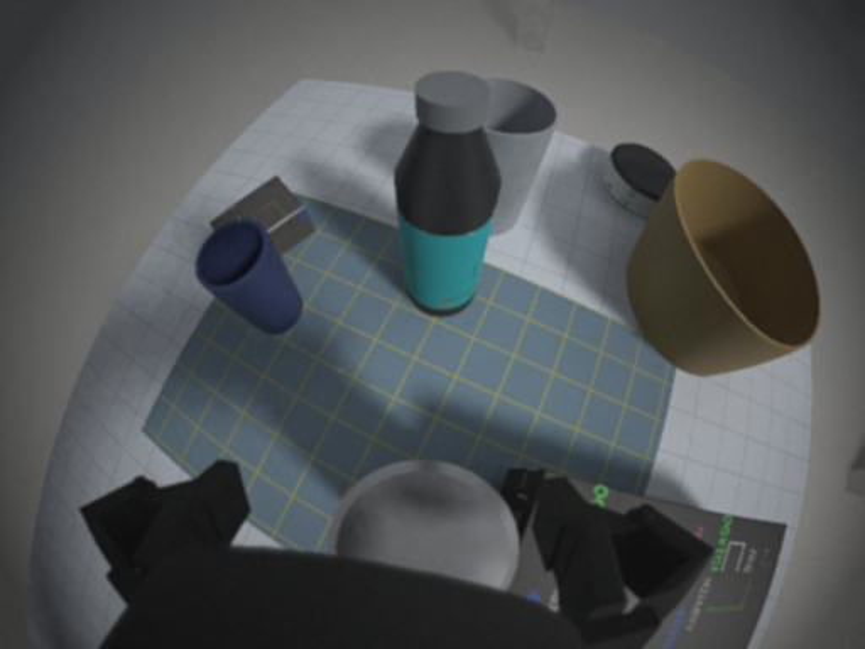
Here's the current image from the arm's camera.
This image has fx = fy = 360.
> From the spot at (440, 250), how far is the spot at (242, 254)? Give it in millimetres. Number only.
144
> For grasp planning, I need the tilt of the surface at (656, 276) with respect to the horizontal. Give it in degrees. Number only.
84
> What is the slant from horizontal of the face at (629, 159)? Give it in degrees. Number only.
0
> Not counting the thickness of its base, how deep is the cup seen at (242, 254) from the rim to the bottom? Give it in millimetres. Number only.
77
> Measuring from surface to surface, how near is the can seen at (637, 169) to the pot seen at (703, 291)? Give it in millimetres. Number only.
12
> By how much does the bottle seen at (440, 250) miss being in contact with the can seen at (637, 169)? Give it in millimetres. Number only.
174
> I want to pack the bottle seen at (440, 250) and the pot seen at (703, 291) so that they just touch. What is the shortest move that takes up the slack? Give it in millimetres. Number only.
123
